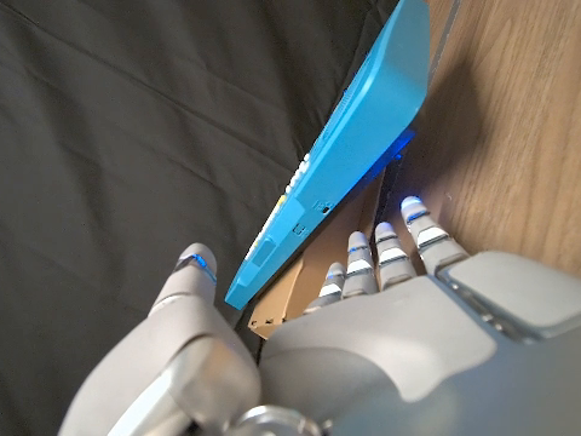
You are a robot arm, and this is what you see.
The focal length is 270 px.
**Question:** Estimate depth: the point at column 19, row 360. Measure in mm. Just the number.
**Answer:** 536

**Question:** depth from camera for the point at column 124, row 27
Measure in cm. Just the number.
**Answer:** 58.1

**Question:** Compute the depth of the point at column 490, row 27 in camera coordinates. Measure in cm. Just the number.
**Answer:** 24.6

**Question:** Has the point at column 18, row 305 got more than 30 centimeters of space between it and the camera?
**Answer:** yep

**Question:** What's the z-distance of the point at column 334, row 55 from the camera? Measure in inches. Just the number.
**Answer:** 25.0

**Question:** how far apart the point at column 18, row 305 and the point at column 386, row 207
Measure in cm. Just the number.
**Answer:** 71.4

